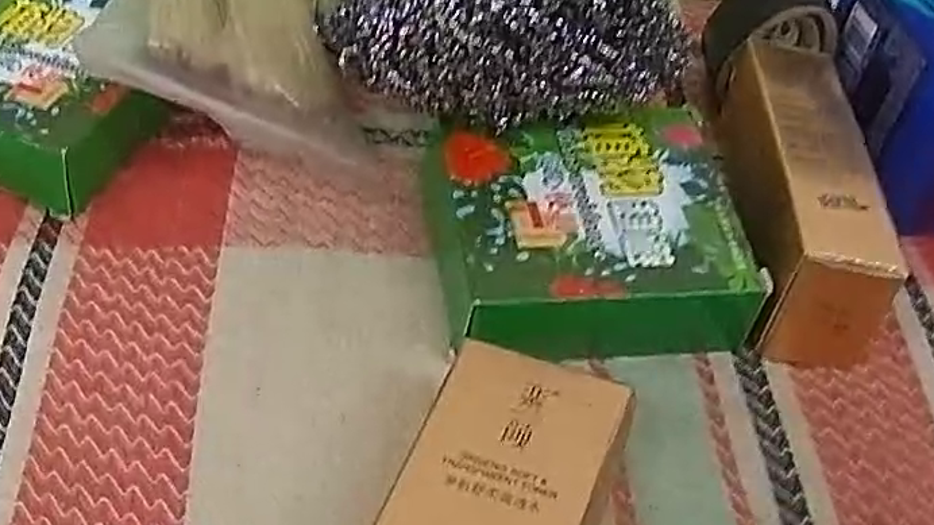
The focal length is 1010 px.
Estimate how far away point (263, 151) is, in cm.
23.5
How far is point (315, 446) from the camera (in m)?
0.185
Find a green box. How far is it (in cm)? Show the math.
Location: (591, 238)
Edge pixels: (436, 258), (738, 222)
Size in pixels = √((738 - 436)² + (258 - 222)²) = 304 px
Physical size ≈ 6.4 cm
Depth = focal length · physical size / size in pixels = 1010 · 6.4 / 304 = 21.3 cm
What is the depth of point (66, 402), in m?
0.185
